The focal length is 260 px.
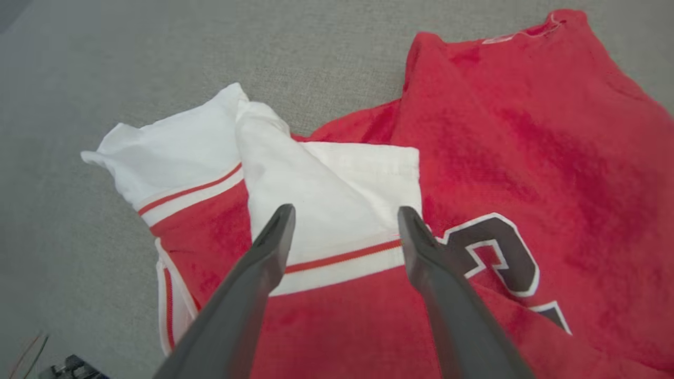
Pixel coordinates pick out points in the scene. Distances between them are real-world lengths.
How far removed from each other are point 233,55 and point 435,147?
194mm

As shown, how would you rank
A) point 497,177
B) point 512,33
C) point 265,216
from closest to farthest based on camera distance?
point 265,216 < point 497,177 < point 512,33

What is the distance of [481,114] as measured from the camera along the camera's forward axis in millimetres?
158

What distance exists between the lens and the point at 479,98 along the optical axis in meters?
0.178

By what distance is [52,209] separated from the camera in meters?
0.222

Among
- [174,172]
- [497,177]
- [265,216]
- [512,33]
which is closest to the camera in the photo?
[265,216]

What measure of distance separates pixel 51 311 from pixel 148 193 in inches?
6.55

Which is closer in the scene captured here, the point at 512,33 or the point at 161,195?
the point at 161,195

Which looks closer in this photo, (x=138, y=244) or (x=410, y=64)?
(x=410, y=64)

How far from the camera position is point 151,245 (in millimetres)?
192

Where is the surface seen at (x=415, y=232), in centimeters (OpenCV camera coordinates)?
(2.8, 1.6, 9.2)

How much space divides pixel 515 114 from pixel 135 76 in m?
0.329

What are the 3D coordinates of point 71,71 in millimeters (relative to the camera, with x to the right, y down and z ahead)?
(-288, -127, 266)

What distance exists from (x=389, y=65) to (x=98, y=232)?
0.272 m

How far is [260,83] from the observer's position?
0.702 ft

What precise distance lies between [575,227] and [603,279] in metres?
0.031

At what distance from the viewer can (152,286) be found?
0.185m

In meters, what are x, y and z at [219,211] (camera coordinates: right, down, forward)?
(-0.075, 0.015, 0.164)

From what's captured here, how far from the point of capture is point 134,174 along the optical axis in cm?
16.1

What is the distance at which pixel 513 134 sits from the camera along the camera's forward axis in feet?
0.553

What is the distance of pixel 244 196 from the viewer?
16.8cm

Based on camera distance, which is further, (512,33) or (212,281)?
(512,33)
